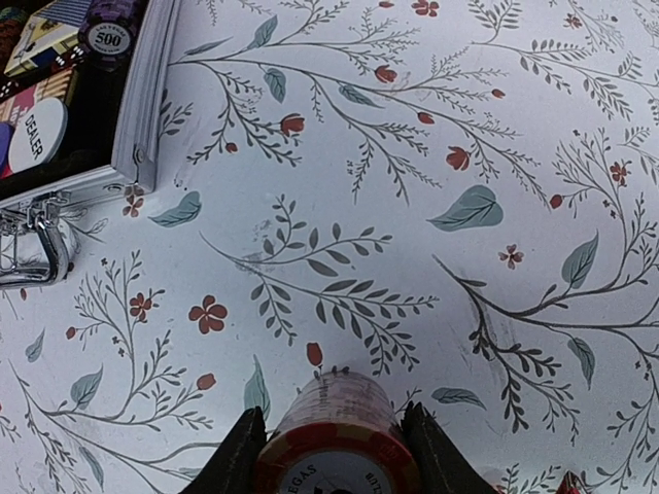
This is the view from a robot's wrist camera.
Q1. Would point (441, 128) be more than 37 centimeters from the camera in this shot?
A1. No.

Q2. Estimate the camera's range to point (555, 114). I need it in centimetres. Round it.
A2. Approx. 15 centimeters.

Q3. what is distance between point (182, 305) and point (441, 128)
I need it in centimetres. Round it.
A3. Approx. 14 centimeters.

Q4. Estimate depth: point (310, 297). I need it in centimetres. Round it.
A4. Approx. 14 centimeters.

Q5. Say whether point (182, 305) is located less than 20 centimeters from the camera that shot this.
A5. Yes.

